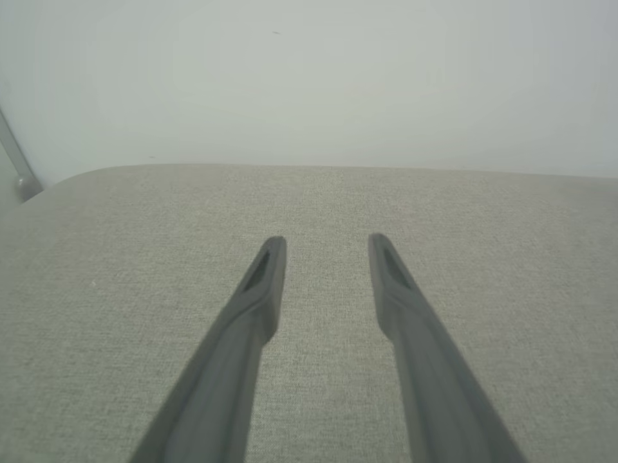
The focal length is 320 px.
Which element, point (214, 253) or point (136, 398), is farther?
point (214, 253)

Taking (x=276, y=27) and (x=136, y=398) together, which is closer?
(x=136, y=398)

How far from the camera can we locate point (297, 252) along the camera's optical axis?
285mm

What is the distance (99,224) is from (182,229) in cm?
9.0

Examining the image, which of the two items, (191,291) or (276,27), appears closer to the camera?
(191,291)

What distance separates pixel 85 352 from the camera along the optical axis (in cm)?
21.7

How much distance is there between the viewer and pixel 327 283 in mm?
252

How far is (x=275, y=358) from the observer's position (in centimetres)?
20.5

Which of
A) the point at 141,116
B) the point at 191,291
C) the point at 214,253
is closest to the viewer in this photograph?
the point at 191,291

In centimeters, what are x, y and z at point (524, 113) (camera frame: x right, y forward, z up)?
(41.0, 54.9, 22.6)

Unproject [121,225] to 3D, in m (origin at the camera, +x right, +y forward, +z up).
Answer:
(-0.188, 0.335, 0.007)

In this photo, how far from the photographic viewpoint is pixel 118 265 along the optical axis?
0.283 metres

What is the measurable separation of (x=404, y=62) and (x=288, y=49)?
20.0cm

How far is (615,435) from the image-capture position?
15.9 cm

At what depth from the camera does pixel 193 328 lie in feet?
0.741

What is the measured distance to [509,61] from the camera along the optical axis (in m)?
0.501

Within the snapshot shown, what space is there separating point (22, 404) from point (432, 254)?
29.9 cm

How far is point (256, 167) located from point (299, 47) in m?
0.233

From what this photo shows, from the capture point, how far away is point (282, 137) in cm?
62.3

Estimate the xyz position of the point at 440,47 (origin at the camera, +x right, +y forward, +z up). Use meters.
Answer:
(0.222, 0.502, 0.314)

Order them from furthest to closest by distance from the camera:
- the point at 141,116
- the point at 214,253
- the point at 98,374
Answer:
the point at 141,116, the point at 214,253, the point at 98,374

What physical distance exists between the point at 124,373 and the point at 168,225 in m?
0.160

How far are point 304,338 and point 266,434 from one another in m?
0.059
